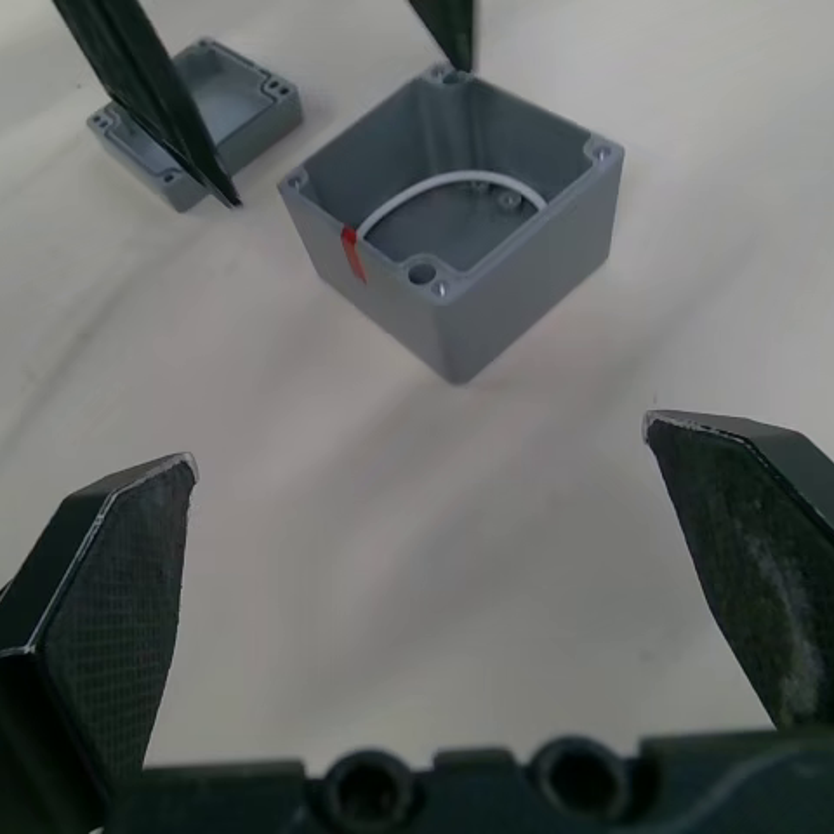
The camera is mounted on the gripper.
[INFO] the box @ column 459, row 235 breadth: 8.2 centimeters
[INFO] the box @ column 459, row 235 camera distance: 23.1 centimeters
